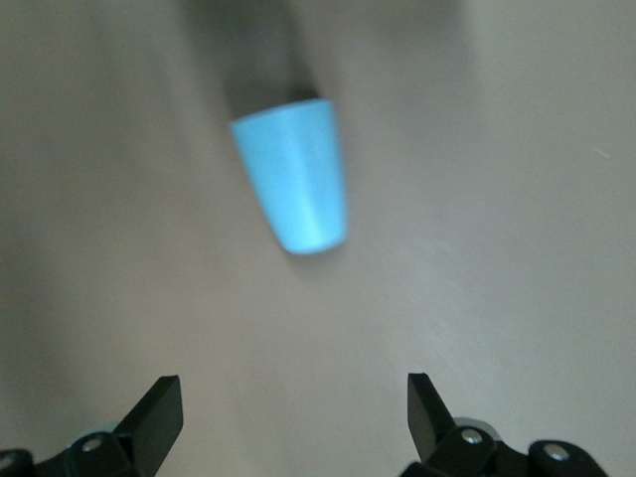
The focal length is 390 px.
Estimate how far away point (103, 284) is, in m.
0.366
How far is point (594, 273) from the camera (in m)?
0.339
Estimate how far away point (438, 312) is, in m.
0.355
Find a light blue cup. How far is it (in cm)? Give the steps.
Position in the image: (288, 144)
Opposite edges: (279, 107), (318, 251)
Size in the image = sqrt((318 - 279)^2 + (251 - 107)^2) = 149 px
Real size ≈ 10.9 cm
Distance = focal length * real size / size in the image = 390 * 10.9 / 149 = 28.5 cm
